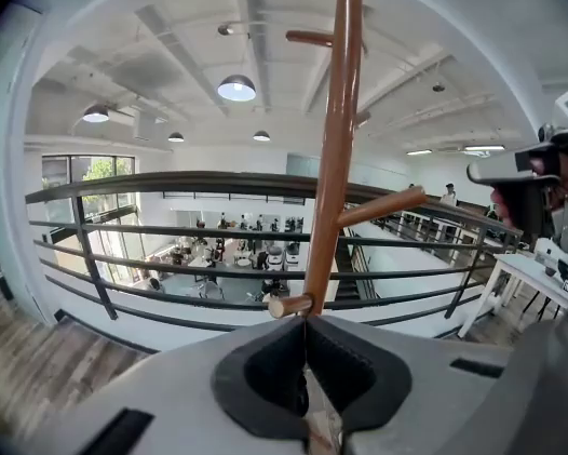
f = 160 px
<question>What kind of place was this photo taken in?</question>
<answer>An indoor balcony overlooking a large room</answer>
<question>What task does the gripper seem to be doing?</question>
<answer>The gripper seems to be handling a brown wooden stand with pegs.</answer>
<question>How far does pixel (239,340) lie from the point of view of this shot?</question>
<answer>2.8 inches.</answer>
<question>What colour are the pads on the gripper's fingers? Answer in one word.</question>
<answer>Black</answer>
